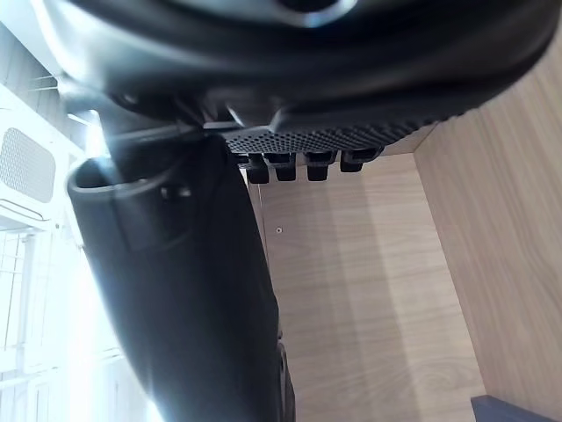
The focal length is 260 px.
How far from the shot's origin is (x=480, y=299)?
18.61 inches

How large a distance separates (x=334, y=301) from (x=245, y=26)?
1.637 ft

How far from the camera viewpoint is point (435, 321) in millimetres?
490

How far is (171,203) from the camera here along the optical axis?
0.050 m

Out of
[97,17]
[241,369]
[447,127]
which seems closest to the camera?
[97,17]

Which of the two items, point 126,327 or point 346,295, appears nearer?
point 126,327

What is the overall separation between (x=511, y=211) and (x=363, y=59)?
18.46 inches

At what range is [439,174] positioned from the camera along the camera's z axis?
1.805 feet

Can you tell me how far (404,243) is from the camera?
0.535 m

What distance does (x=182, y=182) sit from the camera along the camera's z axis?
0.169 ft

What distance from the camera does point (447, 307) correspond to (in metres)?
0.498

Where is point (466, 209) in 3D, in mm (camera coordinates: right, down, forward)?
(330, -9, 486)

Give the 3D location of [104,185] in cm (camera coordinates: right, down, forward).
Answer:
(-3.5, -0.6, 5.0)

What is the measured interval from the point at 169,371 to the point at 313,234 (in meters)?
0.482

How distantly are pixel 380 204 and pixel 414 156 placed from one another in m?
0.157

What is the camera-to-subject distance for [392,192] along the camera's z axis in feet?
1.867

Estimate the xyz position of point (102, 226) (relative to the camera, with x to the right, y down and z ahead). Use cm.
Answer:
(-3.4, 0.2, 4.9)

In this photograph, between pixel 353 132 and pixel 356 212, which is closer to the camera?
pixel 353 132

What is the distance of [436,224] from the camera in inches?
22.01

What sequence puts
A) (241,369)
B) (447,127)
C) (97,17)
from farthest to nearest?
(447,127) > (241,369) > (97,17)

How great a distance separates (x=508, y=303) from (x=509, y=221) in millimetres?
130

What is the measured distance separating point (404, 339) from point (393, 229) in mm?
207
